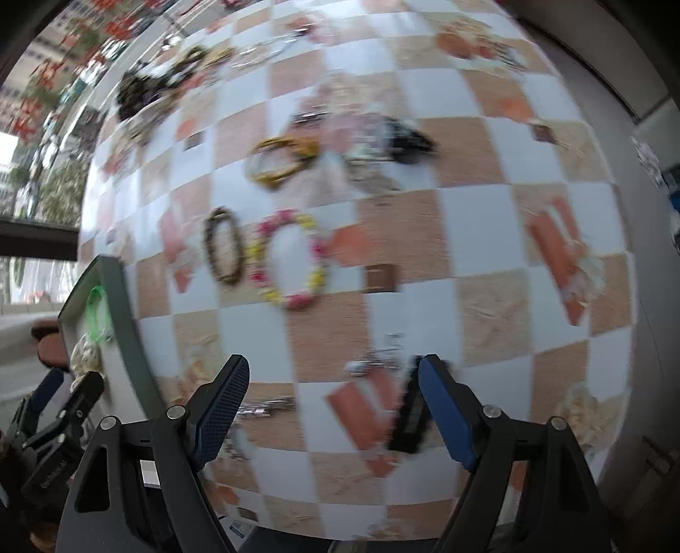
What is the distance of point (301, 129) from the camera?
0.641 feet

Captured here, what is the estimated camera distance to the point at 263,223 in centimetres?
20.0

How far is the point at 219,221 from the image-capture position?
0.695ft

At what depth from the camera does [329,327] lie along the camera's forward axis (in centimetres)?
18.9

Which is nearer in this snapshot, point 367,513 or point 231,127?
point 367,513

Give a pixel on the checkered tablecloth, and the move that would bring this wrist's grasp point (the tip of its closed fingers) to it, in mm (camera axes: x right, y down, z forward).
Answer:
[480,221], offset (106, -86, 35)

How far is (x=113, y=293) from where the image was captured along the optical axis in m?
0.222

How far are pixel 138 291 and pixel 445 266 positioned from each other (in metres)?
0.309

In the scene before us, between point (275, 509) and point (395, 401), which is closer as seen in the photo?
point (395, 401)

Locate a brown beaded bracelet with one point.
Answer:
(223, 246)

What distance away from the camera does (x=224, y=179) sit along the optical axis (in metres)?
0.212

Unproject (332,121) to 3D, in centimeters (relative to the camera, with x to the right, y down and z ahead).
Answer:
(-0.1, -14.3, 18.9)

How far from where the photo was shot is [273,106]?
0.202m

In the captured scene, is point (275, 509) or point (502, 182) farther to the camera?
point (275, 509)

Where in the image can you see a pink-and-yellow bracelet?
[291, 259]

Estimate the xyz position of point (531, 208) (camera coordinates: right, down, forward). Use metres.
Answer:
(0.153, -0.064, 0.152)

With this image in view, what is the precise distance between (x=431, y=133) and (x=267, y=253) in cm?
16.4

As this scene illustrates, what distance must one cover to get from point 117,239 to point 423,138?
0.364 meters

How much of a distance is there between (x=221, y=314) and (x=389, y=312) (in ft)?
0.459

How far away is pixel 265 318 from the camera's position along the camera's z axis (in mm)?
201
